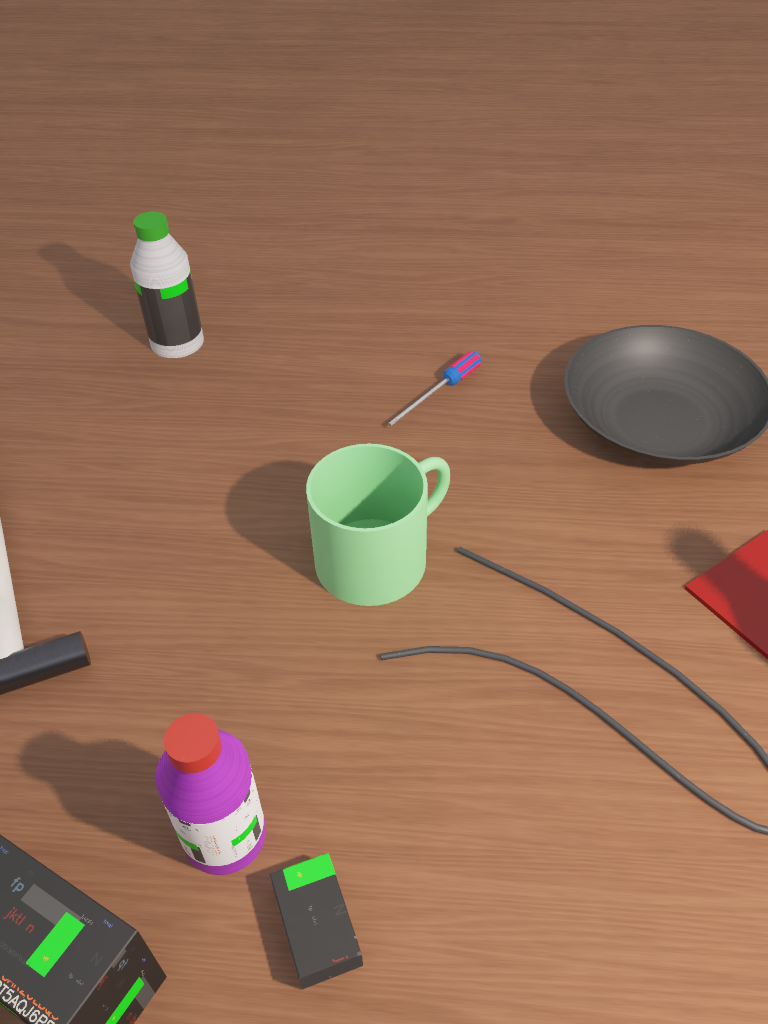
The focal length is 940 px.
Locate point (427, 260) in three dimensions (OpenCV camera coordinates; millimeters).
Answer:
(49, -282, 1053)

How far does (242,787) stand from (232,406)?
1.456ft

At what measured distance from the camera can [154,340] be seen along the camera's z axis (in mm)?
934

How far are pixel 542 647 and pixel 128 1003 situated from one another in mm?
362

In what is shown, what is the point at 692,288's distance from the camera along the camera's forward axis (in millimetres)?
1008

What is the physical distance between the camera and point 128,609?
0.73 metres

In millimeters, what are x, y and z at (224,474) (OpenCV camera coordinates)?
(-141, -33, 832)

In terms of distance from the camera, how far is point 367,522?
78.6 centimetres

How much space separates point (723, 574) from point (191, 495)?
446mm

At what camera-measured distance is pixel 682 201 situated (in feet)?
3.70

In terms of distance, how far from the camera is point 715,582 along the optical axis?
73.6cm

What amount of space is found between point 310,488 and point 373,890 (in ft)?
0.92

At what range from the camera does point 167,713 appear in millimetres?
672

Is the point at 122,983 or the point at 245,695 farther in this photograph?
the point at 245,695

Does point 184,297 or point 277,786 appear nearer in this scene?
point 277,786

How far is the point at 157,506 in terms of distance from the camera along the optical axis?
31.80 inches

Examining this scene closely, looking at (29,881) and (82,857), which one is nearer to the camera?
(29,881)
